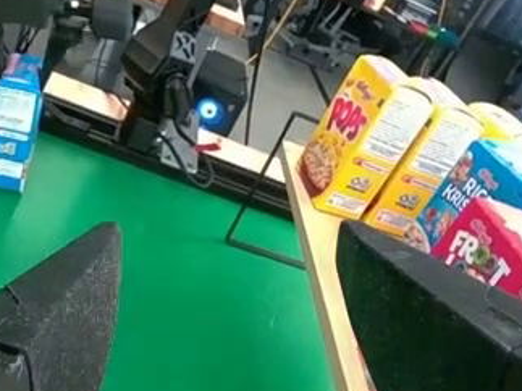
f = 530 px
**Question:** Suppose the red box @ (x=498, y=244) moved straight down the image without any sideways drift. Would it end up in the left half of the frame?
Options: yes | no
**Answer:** no

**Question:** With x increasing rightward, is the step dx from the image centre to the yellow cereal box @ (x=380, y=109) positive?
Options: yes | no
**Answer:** yes

